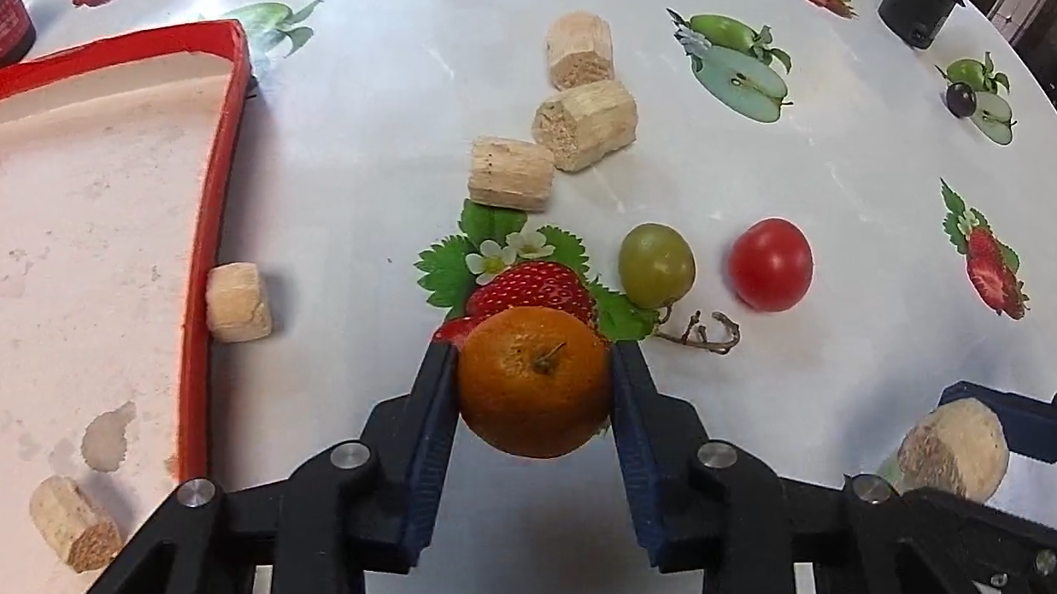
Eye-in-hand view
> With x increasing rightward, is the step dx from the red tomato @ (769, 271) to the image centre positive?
no
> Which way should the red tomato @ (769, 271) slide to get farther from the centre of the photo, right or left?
right
